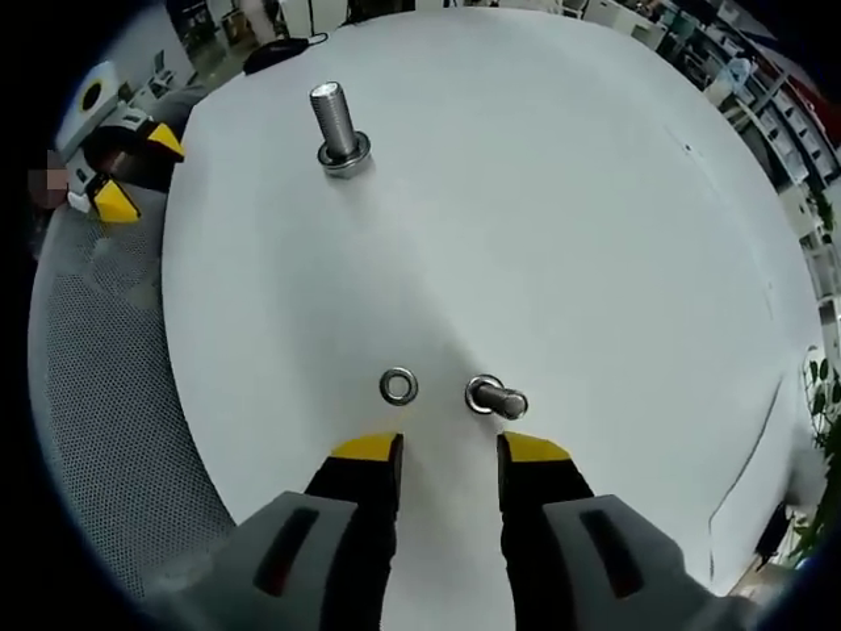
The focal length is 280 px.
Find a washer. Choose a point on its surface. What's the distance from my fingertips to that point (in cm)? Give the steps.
Where the fingertips would meet: pixel (461, 427), depth ≈ 12.8 cm
Washer: pixel (398, 387), depth ≈ 13.9 cm
Forward = object depth − fingertip depth = 13.9 − 12.8 = 1.1 cm
Right of the fingertips ≈ -3.2 cm
Down from the fingertips ≈ -1.8 cm
Straight-line distance = √(forward² + right² + down²) = √(1.1² + (-3.2)² + (-1.8)²) = 3.8 cm
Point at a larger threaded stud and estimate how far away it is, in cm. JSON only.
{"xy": [338, 128], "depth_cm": 13.0}
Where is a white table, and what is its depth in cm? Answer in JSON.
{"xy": [565, 210], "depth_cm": 16.5}
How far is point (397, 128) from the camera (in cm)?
18.0
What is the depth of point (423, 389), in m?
0.139
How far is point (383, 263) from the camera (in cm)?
15.4
